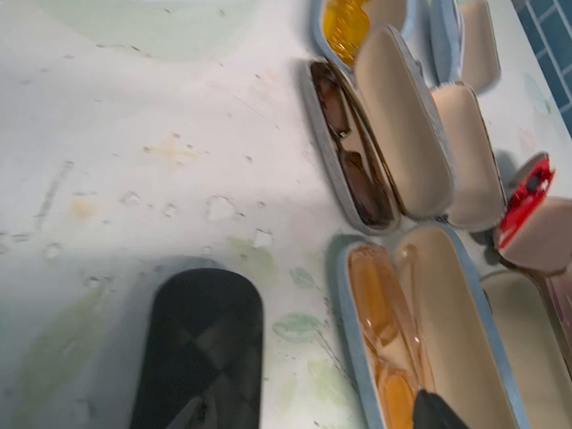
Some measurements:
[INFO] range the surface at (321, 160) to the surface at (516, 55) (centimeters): 52.3
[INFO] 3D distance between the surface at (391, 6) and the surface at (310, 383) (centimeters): 31.4
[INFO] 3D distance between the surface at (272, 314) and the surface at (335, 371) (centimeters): 5.9
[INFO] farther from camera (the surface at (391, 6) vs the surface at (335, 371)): surface at (391, 6)
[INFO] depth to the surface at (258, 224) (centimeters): 24.0
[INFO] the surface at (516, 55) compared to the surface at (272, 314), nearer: surface at (272, 314)
